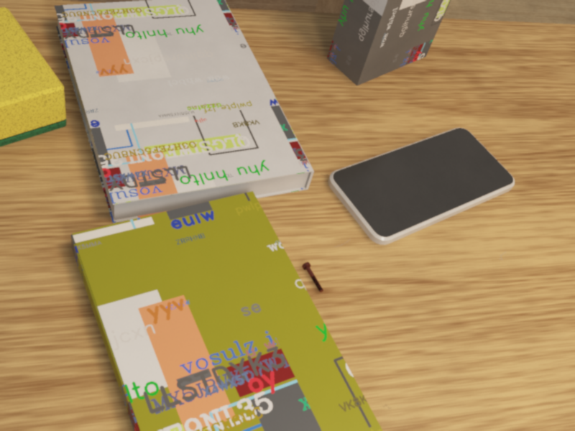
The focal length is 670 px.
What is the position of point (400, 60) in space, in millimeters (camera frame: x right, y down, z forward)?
(101, -138, 601)

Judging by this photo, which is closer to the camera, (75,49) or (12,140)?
(12,140)

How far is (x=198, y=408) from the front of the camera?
0.362m

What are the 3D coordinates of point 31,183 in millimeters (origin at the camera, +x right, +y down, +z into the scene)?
(-171, -21, 451)

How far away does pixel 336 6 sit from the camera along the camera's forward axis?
168.3 centimetres

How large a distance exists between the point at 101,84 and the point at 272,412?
0.270 m

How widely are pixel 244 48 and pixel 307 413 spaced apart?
1.009ft

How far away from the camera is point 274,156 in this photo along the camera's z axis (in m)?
0.482

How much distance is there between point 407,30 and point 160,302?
32.2 centimetres

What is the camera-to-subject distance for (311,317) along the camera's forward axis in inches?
16.18

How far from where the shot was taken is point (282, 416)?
36.8cm

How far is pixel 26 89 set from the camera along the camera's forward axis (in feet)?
1.479

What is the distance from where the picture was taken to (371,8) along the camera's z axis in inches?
20.97

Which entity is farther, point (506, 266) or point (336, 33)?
point (336, 33)

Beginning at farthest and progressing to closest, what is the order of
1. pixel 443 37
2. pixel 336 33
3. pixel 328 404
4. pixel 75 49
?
pixel 443 37 → pixel 336 33 → pixel 75 49 → pixel 328 404

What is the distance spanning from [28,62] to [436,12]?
0.336m

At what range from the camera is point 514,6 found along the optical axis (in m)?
1.481
